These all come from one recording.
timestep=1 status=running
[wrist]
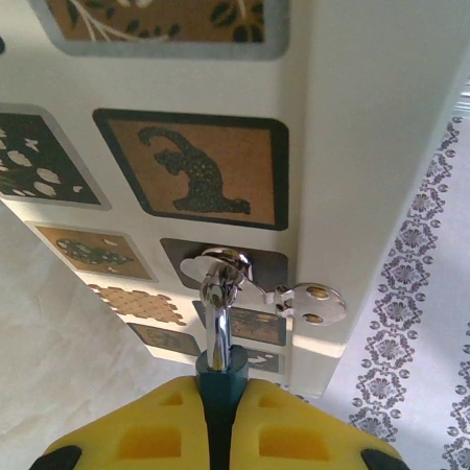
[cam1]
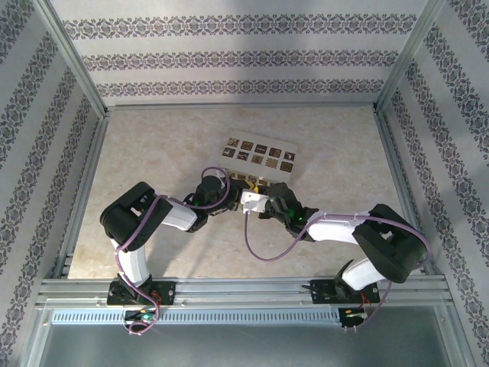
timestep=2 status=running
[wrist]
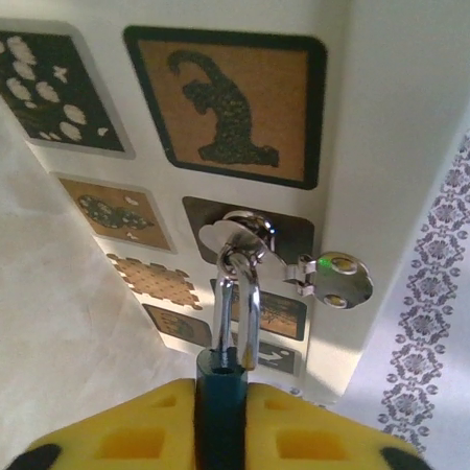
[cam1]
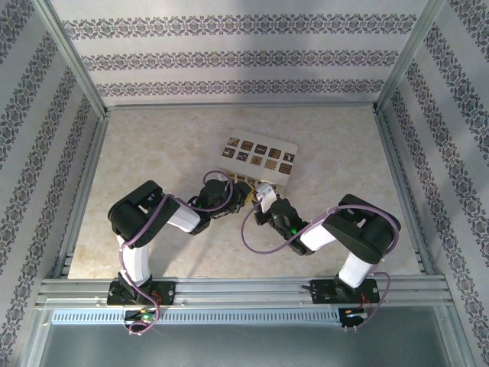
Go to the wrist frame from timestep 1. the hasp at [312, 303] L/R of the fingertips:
Right.
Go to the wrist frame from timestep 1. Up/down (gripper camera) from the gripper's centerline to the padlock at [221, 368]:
Up.
